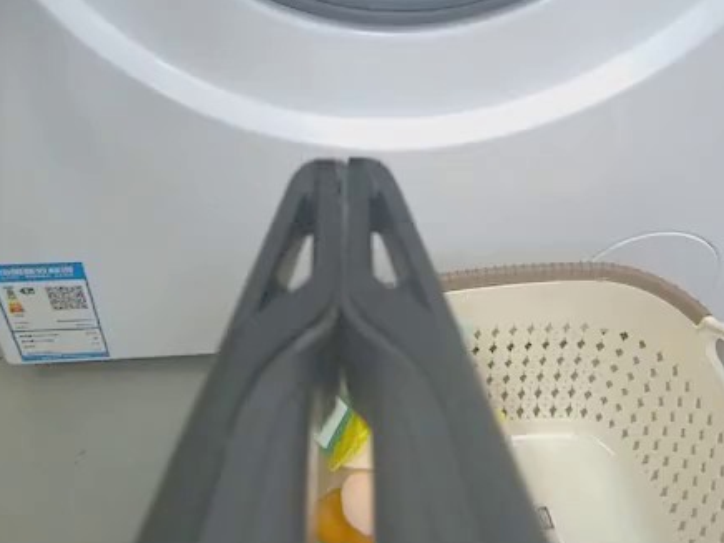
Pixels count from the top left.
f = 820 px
For point (528,141) and point (110,372), which is farther from the camera? Answer in a sentence.
Point (110,372) is further.

Which is at less depth: point (263,75) or point (651,236)? Answer in a sentence.
Point (263,75) is closer.

Which has the larger depth value, point (640,78) or point (613,322)? Tell me briefly.
Point (613,322).

How far does point (80,329) lie from the point of view of this shot? Tell me briefly.
About 630 mm.

From point (640,78), how far is point (651,236)? Tell me briefly.
Straight line: 143 mm.

How far apart, point to point, are point (110,372) and point (528,141)? Tell me briefly.
roughly 395 mm

